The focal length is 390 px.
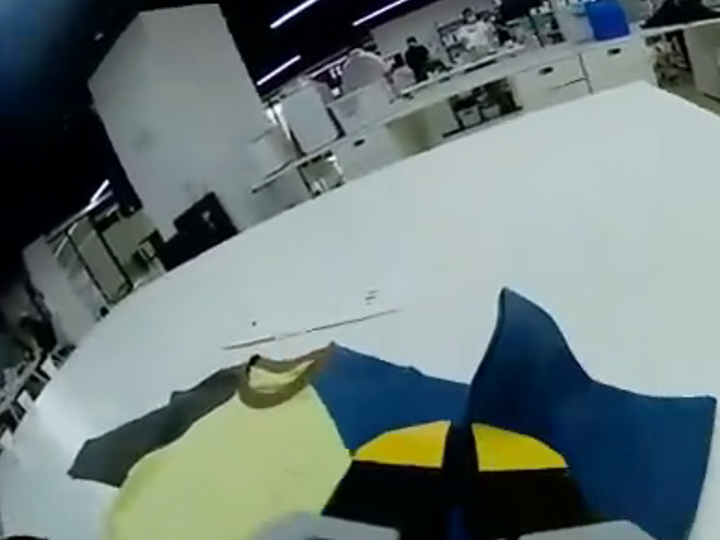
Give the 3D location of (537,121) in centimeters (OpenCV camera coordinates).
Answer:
(34.8, -30.1, 68.8)

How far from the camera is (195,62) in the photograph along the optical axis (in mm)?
2645

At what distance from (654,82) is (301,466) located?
2246 mm

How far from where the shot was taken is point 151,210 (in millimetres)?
2964

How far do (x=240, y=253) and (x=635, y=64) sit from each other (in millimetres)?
2022

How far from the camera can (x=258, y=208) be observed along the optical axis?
9.667ft

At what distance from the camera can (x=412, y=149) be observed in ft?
7.86

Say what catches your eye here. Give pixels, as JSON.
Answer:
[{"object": "blue sleeve", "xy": [581, 416]}]

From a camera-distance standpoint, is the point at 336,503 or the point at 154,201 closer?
the point at 336,503

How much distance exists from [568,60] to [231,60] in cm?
276.3

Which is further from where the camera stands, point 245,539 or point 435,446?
point 245,539

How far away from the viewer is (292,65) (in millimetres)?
5795

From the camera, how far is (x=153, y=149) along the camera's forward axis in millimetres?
2674

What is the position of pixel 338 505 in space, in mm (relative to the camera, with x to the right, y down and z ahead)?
(-7, 48, 71)

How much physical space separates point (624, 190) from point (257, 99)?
3.44 metres

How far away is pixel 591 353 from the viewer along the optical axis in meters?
0.21

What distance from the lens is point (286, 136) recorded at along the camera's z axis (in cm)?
252.9

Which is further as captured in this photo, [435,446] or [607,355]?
[607,355]
